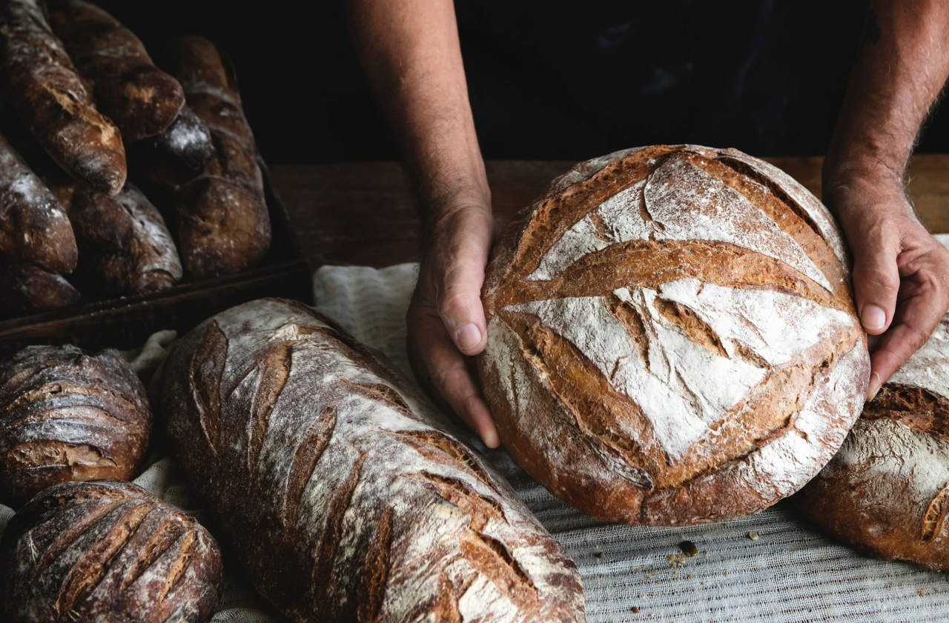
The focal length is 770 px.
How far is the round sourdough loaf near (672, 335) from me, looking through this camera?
52.9 centimeters
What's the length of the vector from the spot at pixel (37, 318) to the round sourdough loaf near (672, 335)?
56.8 centimeters
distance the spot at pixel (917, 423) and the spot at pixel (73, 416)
63.5 centimeters
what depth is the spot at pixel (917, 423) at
57.1 centimeters
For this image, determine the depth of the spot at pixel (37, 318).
70.6 centimeters
